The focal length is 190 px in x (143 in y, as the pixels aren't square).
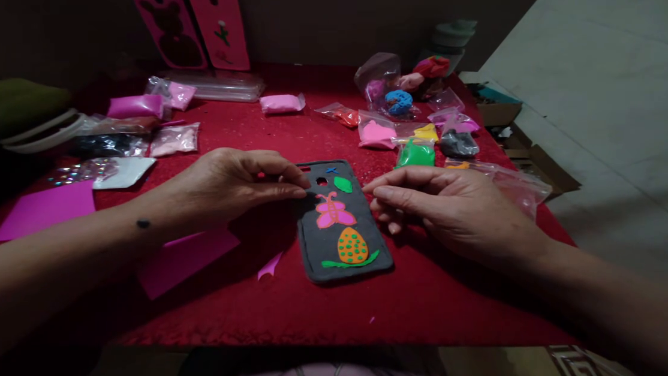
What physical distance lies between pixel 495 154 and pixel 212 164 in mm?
343

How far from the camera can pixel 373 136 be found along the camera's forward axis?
250mm

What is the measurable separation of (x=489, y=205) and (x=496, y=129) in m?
1.71

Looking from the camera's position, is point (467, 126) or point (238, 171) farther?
point (467, 126)

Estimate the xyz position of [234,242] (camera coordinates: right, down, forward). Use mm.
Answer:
(-92, 67, 176)

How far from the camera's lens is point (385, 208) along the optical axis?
17.0 centimetres

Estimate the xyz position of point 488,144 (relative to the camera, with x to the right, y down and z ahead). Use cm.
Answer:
(22.5, -8.5, 28.1)

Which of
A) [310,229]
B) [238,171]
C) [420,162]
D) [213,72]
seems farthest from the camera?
[213,72]

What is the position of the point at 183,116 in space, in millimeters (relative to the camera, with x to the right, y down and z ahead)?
(-235, -148, 283)

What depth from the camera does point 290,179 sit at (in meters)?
0.17

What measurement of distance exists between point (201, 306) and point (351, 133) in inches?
11.37

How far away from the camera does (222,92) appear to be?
1.006 feet

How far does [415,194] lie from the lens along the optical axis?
0.455ft

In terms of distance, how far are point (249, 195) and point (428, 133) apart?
0.27 meters

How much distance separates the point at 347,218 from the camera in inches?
7.35

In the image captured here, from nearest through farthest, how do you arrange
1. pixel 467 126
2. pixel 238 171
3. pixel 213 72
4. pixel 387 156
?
pixel 238 171, pixel 387 156, pixel 467 126, pixel 213 72

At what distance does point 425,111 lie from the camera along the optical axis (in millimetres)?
319

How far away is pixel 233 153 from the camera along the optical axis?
0.13 metres

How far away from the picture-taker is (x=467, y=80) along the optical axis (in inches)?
56.20

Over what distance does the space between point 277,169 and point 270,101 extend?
0.715ft

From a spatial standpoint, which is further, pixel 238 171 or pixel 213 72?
pixel 213 72

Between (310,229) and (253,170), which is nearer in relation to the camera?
(253,170)

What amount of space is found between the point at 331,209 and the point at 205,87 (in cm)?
34.0
